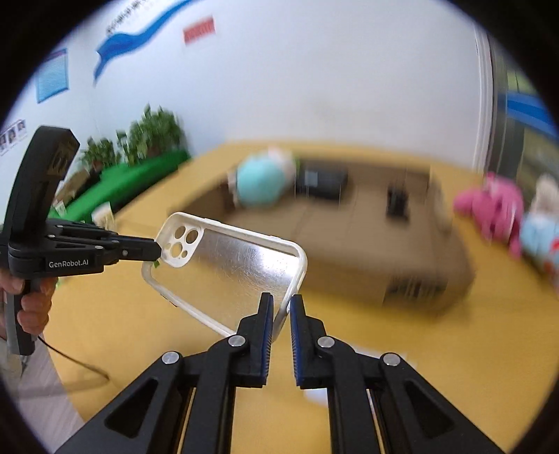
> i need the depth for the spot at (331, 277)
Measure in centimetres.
25 cm.
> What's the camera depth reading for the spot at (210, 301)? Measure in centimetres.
16 cm.
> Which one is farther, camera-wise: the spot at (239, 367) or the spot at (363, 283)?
The spot at (363, 283).
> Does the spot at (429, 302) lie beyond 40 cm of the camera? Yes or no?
No.
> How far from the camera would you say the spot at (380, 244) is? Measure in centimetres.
33 cm.
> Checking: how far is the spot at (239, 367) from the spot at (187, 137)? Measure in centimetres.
142 cm.
